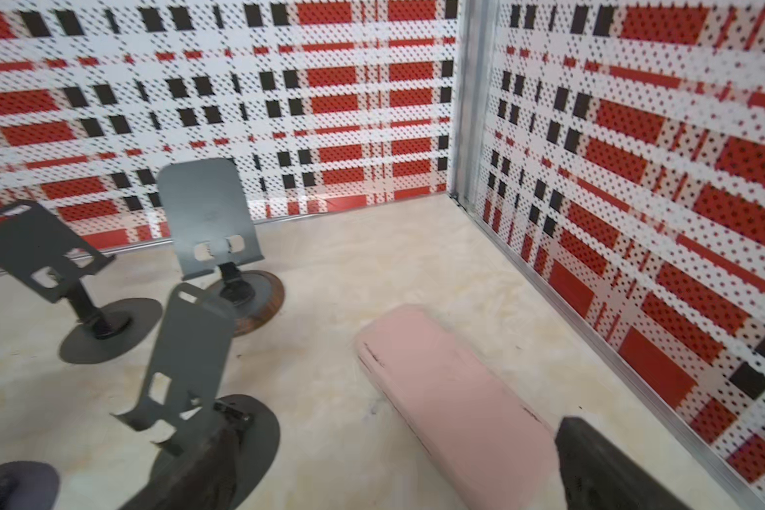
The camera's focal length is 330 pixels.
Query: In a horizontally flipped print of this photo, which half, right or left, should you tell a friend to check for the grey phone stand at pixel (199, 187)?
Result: Right.
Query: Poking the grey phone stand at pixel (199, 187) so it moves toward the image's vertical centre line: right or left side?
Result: Left.
